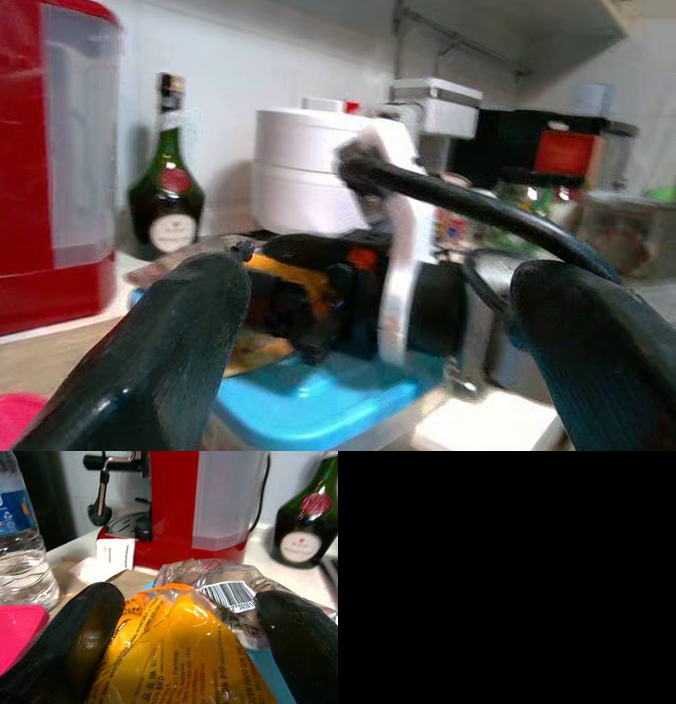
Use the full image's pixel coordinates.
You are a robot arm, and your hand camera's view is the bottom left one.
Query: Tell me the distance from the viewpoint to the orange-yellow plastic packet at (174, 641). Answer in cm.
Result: 8.4 centimetres
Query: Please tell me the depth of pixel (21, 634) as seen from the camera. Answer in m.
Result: 0.145 metres
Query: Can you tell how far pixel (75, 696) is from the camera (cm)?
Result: 6.3 centimetres
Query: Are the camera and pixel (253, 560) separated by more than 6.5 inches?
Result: yes
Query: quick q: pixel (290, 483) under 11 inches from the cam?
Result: no
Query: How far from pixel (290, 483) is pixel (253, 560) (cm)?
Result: 16.7 centimetres
